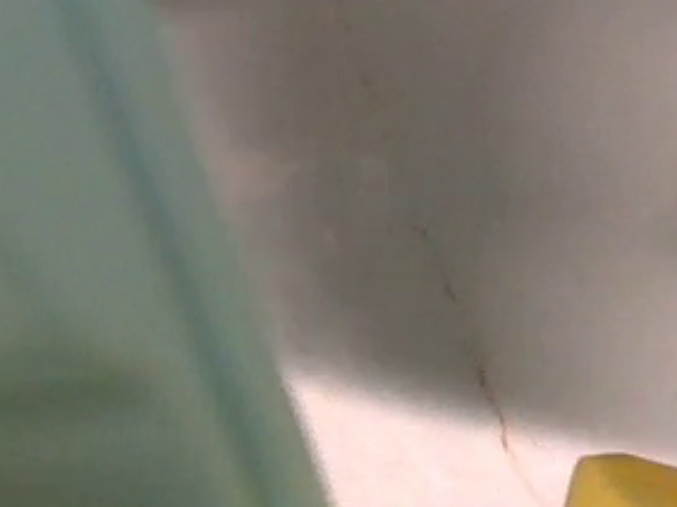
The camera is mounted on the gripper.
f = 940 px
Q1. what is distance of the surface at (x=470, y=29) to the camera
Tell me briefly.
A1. Depth: 13.1 cm.

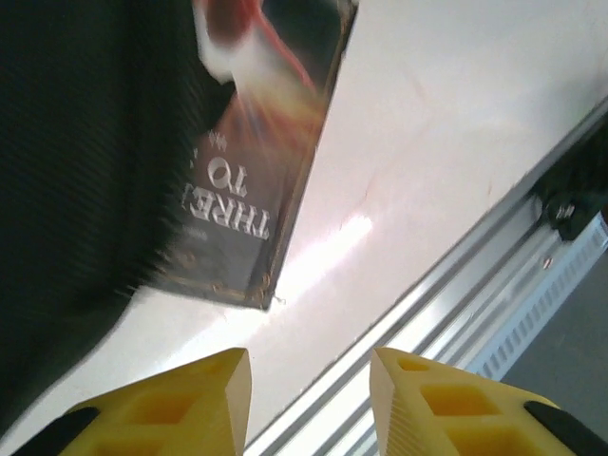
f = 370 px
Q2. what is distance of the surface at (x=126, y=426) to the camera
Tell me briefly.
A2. Depth: 5.9 cm.

